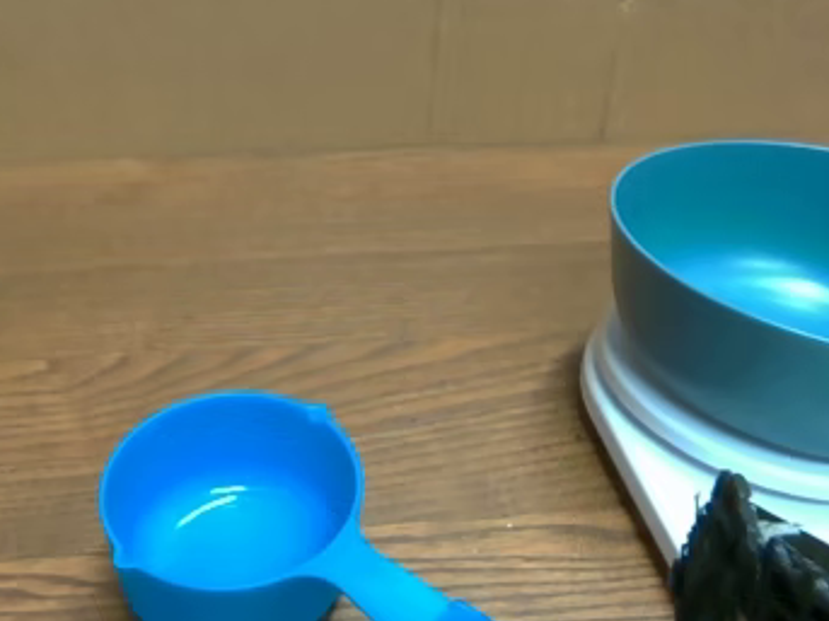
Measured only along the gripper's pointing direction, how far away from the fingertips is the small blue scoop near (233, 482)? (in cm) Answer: 15.9 cm
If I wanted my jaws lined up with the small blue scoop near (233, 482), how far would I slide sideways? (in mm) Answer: Left 36 mm
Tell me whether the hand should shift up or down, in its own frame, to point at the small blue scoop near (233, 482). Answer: Down
